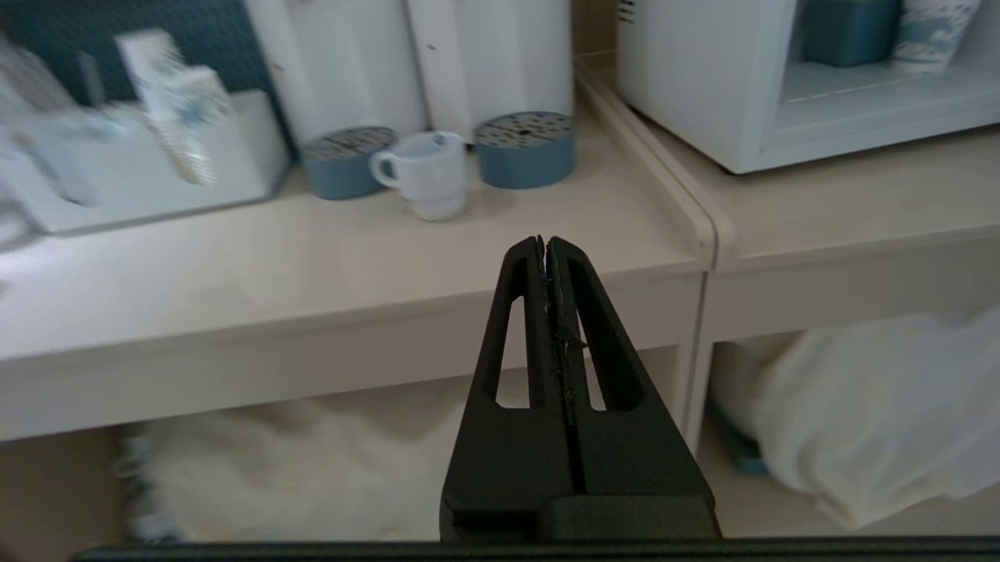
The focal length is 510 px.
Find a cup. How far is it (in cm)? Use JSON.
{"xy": [418, 168], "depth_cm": 49.7}
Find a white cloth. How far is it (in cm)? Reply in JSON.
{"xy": [876, 403], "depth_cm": 69.2}
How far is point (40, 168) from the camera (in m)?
0.579
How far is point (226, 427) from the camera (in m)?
0.743
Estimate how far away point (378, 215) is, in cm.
56.3
